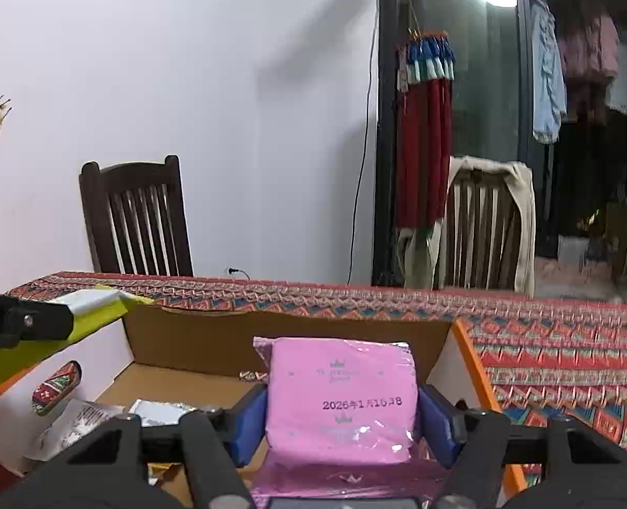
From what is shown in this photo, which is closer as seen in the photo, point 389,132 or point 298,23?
point 389,132

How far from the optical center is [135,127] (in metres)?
0.985

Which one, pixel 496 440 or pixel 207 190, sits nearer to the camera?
pixel 496 440

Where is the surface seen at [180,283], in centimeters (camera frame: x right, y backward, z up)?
(-22.6, -62.7, -4.5)

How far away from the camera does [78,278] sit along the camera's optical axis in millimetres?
683

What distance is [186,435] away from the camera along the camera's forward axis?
0.078 m

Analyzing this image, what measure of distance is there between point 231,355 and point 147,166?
872mm

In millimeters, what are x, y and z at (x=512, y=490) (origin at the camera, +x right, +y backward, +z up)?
(85, -127, -100)

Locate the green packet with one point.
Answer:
(83, 314)

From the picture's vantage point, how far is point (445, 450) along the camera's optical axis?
86 mm

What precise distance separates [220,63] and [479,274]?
1.391 m

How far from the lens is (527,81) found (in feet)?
5.415

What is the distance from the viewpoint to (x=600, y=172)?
9.550 ft

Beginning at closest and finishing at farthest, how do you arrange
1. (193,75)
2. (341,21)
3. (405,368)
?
1. (405,368)
2. (193,75)
3. (341,21)

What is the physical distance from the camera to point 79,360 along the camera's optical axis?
0.291 metres

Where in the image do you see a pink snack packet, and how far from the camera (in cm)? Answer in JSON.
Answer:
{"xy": [340, 394], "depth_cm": 12.3}

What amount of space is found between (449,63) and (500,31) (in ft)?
2.483

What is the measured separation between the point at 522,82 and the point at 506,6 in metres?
0.477

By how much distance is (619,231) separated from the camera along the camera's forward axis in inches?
113.65
